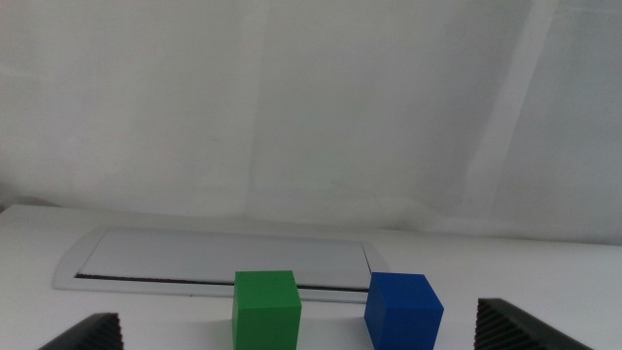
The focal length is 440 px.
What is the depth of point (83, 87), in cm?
48.7
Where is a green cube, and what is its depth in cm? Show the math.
Position in the image: (266, 308)
Edge pixels: (233, 310), (301, 310)
Size in the image = 301 − 233 = 68 px
Actual size ≈ 4.9 cm
Depth = focal length × actual size / size in the image = 440 × 4.9 / 68 = 31.7 cm
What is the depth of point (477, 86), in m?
0.53
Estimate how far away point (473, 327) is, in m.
0.41
